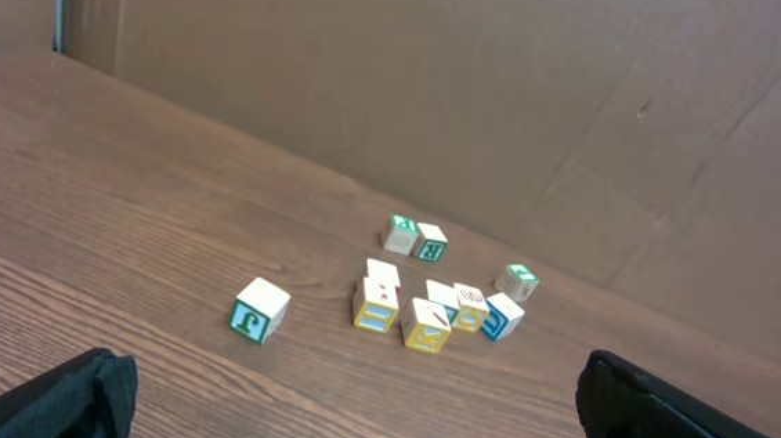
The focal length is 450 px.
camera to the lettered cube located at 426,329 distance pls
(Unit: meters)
0.365 m
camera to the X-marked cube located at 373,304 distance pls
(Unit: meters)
0.362 m
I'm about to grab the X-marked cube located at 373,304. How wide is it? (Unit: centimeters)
3.9 cm
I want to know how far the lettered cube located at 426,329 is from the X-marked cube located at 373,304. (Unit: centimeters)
4.8 cm
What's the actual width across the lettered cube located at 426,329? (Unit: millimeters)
41 mm
